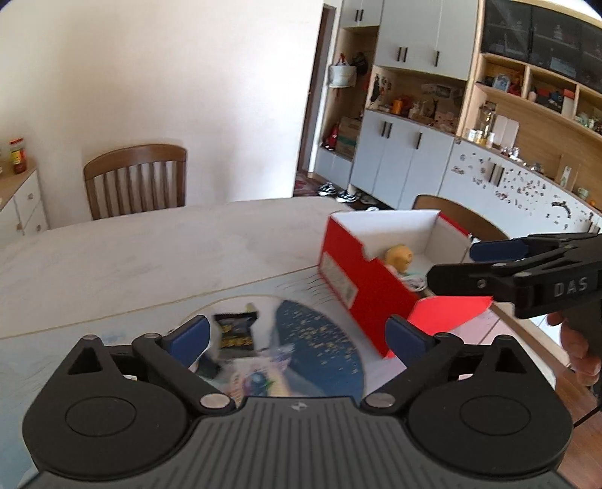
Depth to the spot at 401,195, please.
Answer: 237.5 cm
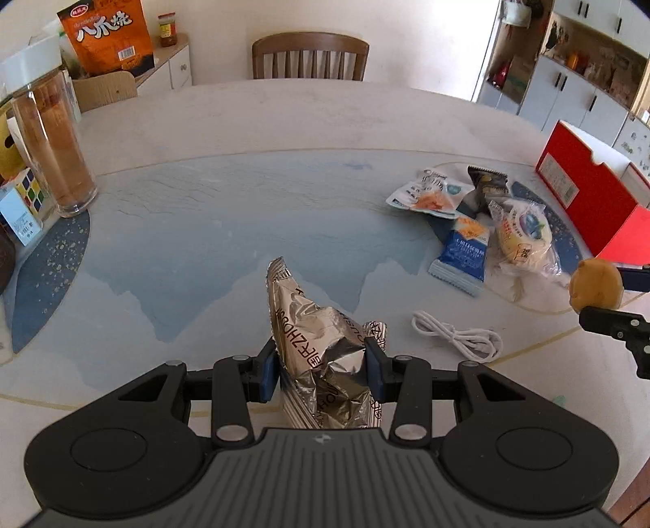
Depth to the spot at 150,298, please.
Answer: 21.3 cm
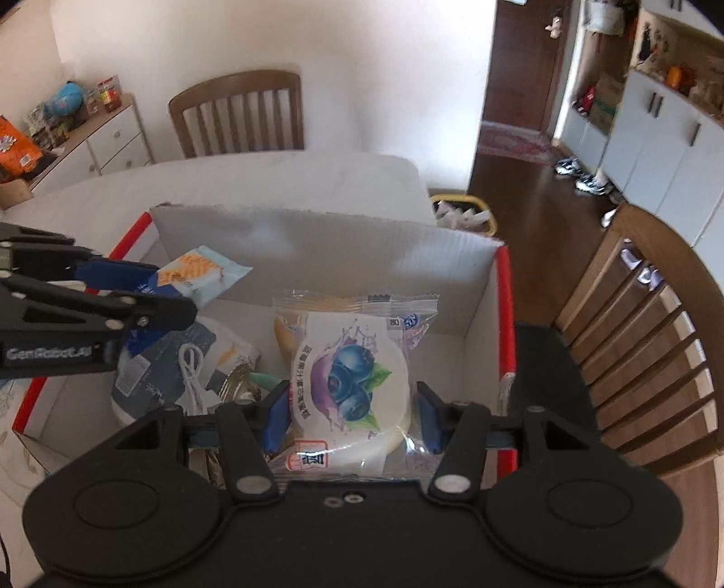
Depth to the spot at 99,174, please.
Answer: 84.5 cm
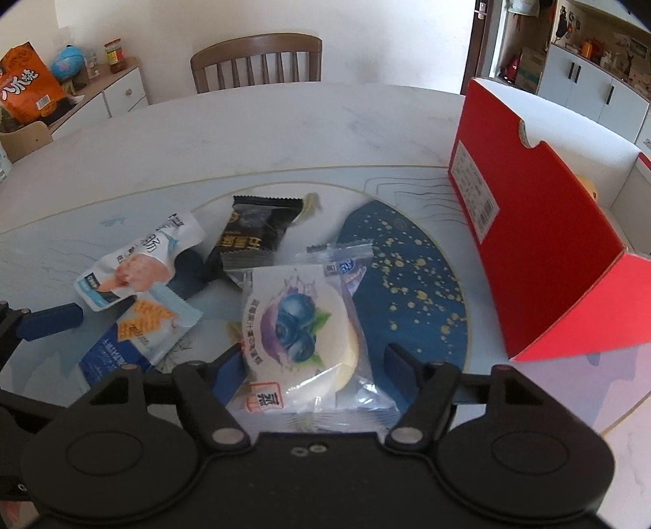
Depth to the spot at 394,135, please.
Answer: 33.6 cm
